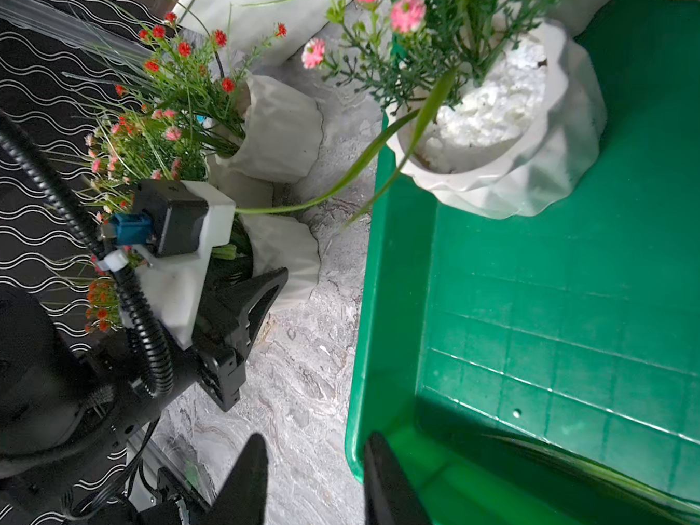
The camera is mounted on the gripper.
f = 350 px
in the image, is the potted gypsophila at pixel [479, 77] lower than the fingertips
no
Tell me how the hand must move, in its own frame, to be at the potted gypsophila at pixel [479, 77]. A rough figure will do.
right: 3 in, up: 3 in, forward: 5 in
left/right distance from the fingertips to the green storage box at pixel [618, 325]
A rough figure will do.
right: 6 in
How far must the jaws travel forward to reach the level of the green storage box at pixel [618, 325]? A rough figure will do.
3 in
